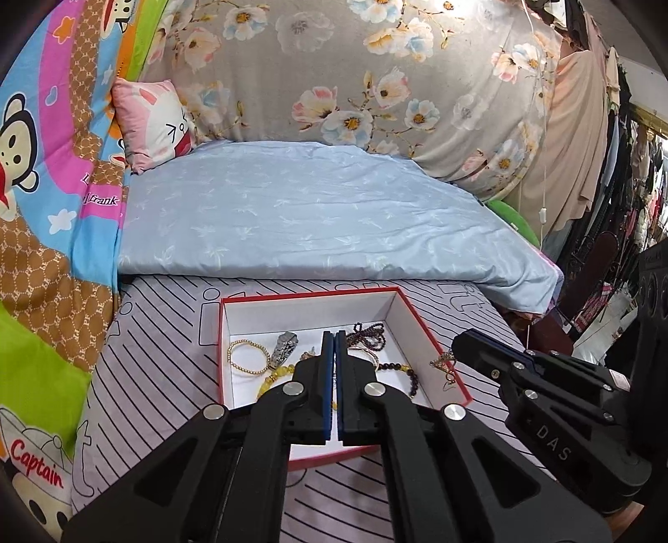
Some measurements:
what depth is pixel column 367, row 290 at -> 0.327m
How far off is pixel column 355, row 260 from whoever took this picture? -> 0.426m
Depth of pixel column 304, row 176 from the viewer? -> 0.748m
What distance is pixel column 282, row 257 from the camera at? -> 0.399m
How much distance separates the camera from pixel column 173, row 107? -> 0.649m
